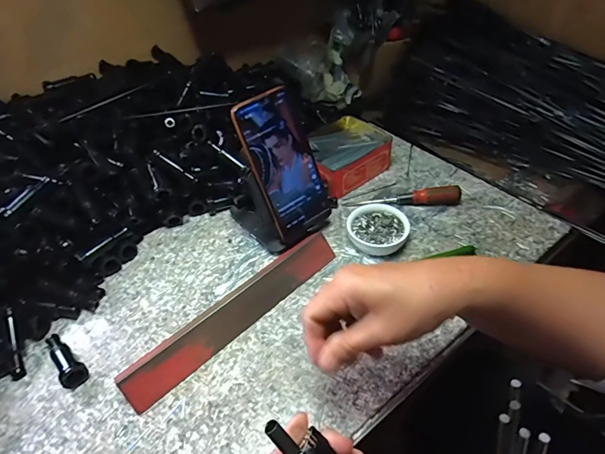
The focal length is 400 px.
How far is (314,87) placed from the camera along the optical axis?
2.586 feet

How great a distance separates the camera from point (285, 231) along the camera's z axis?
0.48 meters

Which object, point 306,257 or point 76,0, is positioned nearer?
point 306,257

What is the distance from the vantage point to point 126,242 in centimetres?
49.9

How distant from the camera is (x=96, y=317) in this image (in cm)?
44.4

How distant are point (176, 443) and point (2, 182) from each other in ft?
1.22

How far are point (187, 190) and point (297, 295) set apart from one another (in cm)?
20.6

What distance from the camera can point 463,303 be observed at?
0.28 metres

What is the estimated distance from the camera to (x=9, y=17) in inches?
20.65

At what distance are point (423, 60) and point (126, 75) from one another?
501 millimetres

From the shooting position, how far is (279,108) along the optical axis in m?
0.44

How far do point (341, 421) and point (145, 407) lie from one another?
0.586 ft

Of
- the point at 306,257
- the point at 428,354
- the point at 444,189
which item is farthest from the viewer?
the point at 444,189

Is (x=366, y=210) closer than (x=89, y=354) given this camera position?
No

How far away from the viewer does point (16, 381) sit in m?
0.40

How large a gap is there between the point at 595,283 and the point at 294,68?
63.2cm

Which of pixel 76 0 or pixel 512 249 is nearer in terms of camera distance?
pixel 512 249

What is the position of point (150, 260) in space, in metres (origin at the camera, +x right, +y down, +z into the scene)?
(-0.191, 0.042, 0.504)

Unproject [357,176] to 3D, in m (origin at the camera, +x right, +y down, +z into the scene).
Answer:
(0.078, -0.071, 0.566)

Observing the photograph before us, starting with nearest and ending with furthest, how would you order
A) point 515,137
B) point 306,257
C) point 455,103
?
point 306,257 → point 515,137 → point 455,103

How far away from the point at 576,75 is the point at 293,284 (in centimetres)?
53.3

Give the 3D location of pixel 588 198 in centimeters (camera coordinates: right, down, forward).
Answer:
(39.4, -3.9, 55.3)

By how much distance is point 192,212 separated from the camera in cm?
55.5
